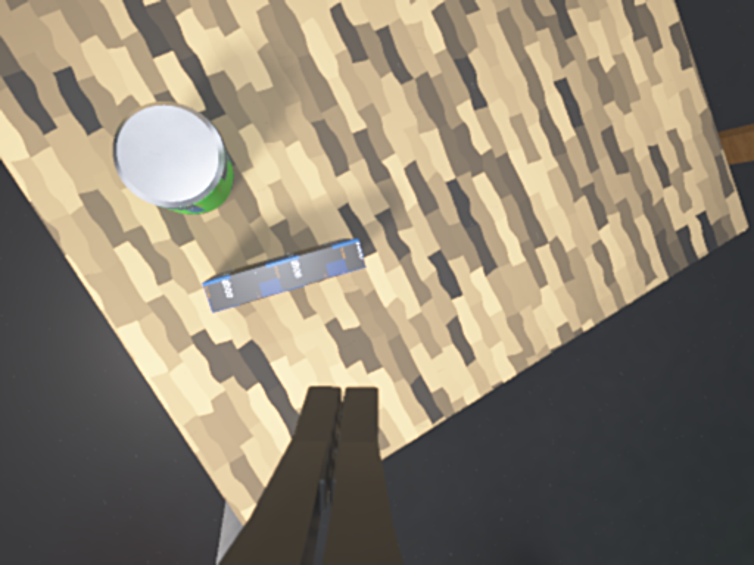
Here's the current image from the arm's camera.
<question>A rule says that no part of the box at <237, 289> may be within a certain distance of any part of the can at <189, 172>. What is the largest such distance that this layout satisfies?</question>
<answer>Around 5.7 cm</answer>
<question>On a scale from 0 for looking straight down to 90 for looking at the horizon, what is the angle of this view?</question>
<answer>Around 15°</answer>
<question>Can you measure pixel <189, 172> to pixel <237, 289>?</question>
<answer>Around 9.5 cm</answer>
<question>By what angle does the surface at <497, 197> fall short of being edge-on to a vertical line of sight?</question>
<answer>Around 90°</answer>
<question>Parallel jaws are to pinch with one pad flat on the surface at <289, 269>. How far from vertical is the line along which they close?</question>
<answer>Around 0°</answer>
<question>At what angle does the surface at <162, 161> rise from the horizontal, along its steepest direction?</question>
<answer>Around 0°</answer>
